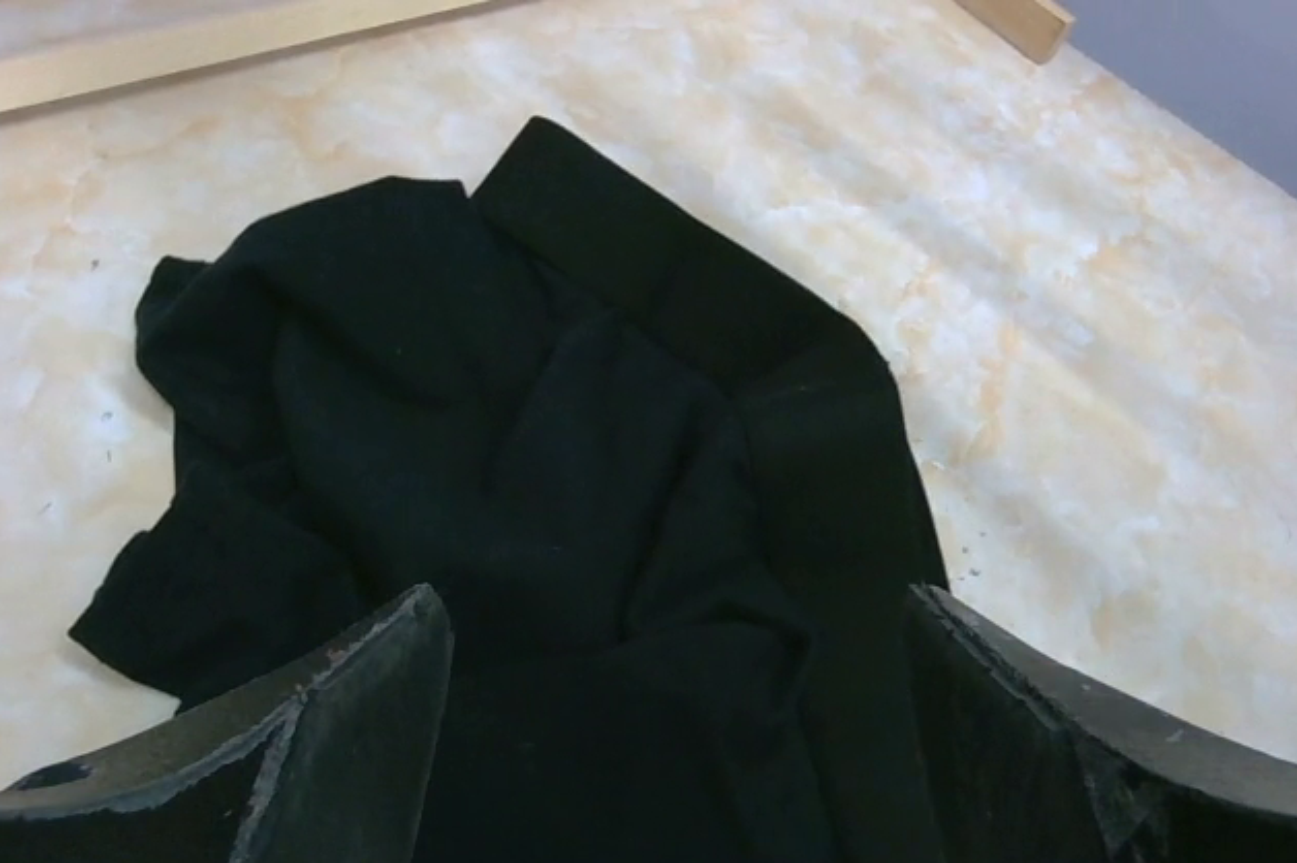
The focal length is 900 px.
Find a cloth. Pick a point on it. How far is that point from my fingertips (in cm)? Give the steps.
Where the fingertips would meet: at (673, 611), depth ≈ 14.9 cm
Cloth: at (527, 407), depth ≈ 23.1 cm
Ahead = object depth − fingertip depth = 23.1 − 14.9 = 8.2 cm
Right of the fingertips ≈ -3.8 cm
Down from the fingertips ≈ -4.2 cm
Straight-line distance = √(ahead² + right² + down²) = √(8.2² + (-3.8)² + (-4.2)²) = 10.0 cm
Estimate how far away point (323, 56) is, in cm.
32.3
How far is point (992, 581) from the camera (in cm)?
27.4
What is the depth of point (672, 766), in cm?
18.9
